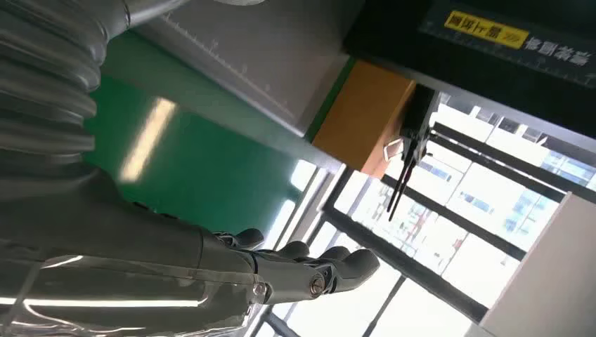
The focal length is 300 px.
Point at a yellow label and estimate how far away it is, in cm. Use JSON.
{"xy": [487, 29], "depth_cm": 37.7}
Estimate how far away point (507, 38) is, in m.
0.37
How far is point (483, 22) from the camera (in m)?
0.38
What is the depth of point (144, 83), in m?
0.28
